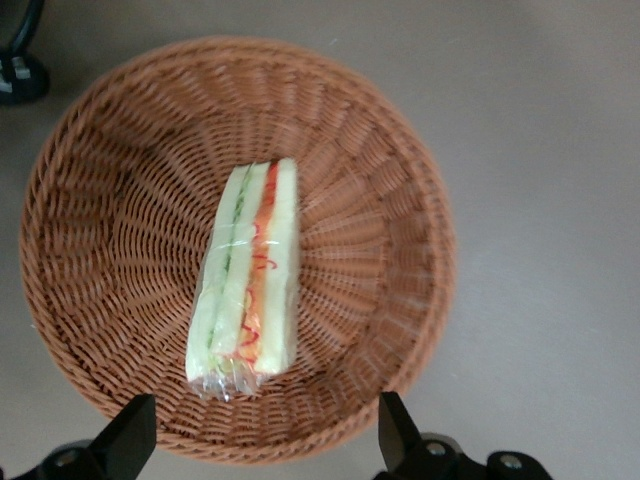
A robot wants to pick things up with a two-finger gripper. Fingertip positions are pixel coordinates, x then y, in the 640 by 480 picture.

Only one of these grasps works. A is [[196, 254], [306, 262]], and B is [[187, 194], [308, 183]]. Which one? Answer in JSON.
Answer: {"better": "A", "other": "off_balance"}

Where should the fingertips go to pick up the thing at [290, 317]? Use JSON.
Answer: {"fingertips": [[176, 299], [313, 290]]}

